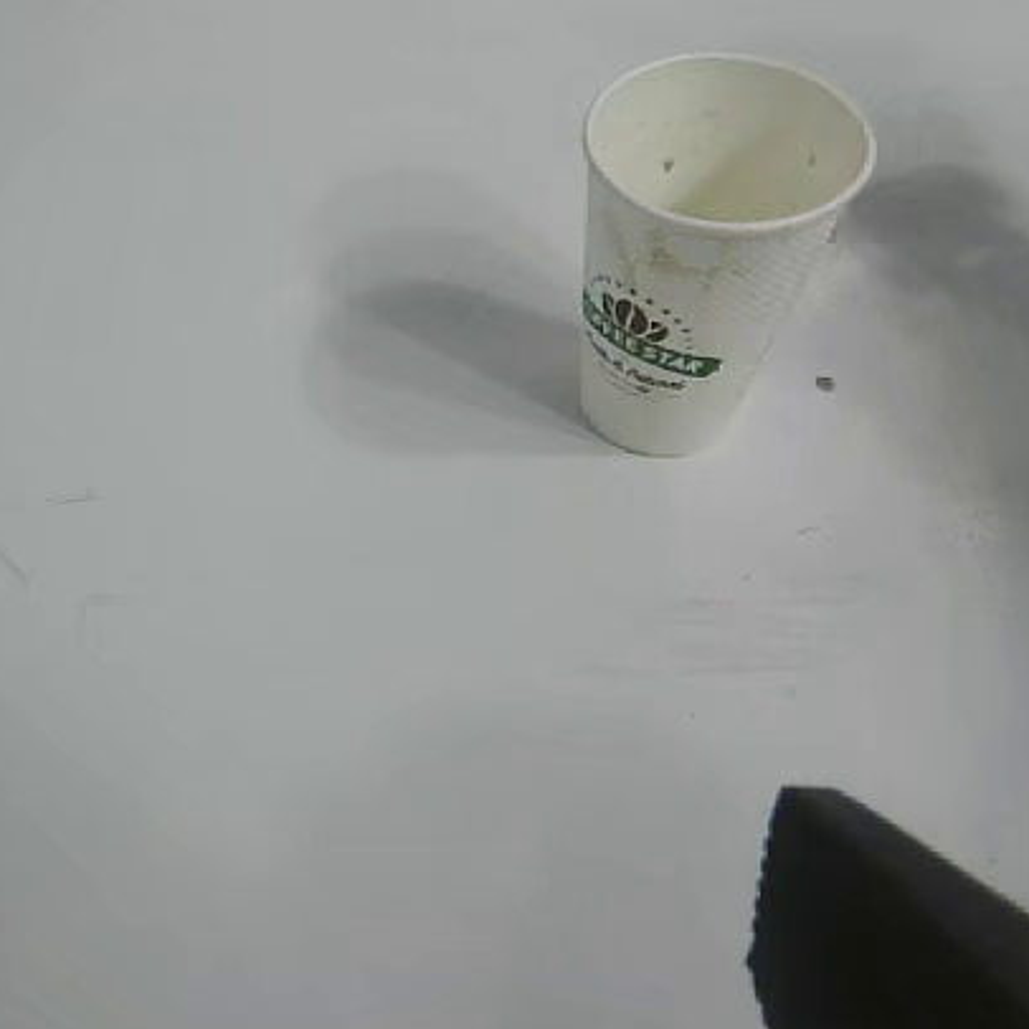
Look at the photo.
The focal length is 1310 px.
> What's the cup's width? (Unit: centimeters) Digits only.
7.6
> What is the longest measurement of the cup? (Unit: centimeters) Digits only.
12.9
